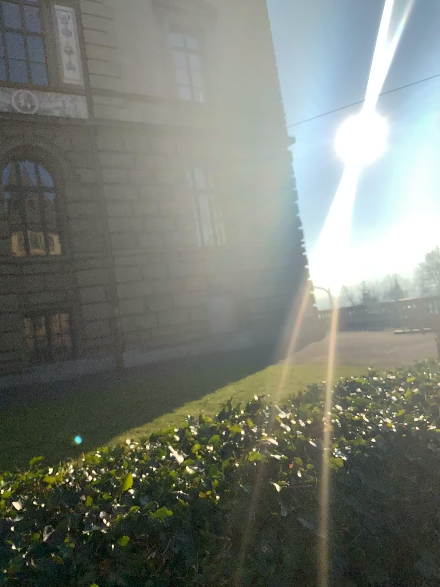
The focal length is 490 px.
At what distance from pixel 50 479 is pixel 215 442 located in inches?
20.6

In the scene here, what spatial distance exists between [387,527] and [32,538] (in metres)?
0.98

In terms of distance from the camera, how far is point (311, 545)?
4.29 feet

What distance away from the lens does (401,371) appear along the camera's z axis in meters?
2.35

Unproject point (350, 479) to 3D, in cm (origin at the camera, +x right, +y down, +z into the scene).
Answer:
(40, 58, 149)

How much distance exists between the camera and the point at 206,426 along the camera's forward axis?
1821 mm

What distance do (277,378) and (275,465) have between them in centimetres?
104

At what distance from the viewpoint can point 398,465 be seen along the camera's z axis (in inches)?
62.8

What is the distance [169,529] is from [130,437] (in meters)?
0.57

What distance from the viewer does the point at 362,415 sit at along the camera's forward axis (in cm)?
185

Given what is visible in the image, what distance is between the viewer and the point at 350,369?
8.19 ft

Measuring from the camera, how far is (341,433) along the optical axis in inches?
67.4

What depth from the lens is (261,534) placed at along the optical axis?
130cm

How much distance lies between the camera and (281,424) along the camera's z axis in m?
1.82

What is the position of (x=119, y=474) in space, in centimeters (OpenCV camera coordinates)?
(-29, 55, 145)

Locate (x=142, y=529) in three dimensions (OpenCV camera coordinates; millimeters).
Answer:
(-192, 604, 1227)
